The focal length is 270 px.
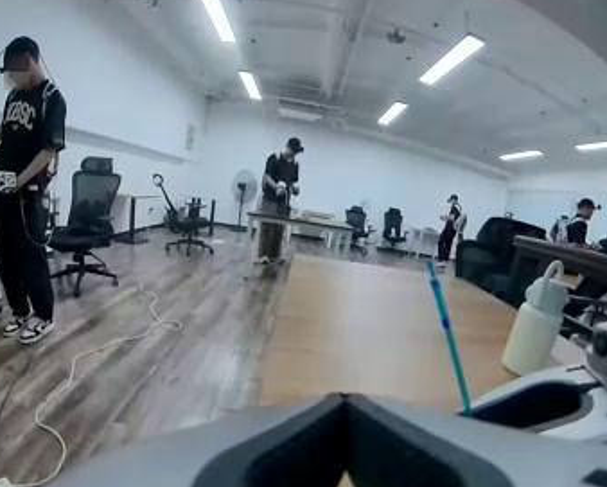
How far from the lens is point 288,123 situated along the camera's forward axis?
18.445 feet

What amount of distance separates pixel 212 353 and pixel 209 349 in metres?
0.042

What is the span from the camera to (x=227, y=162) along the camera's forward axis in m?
5.769

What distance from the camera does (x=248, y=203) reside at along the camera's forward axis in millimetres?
5862

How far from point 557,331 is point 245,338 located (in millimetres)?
1772

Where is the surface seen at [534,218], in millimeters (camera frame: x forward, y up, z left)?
(4590, 624, -4929)

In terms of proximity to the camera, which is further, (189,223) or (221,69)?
(221,69)

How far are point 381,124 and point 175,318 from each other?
207.85 inches

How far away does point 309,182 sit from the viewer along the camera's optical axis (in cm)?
571.7

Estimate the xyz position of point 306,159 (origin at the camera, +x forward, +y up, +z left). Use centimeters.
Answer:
(567.0, 179.6, -3.4)

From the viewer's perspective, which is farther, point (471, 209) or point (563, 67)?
point (471, 209)

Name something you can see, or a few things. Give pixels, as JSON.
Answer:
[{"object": "stick", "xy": [451, 342]}]

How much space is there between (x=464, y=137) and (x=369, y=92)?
2302 mm

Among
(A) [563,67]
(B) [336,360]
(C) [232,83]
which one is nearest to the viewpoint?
(B) [336,360]

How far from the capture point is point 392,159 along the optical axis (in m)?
5.460

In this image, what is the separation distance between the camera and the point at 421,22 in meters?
2.745

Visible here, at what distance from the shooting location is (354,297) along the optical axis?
70.0cm

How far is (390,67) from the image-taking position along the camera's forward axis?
3992mm
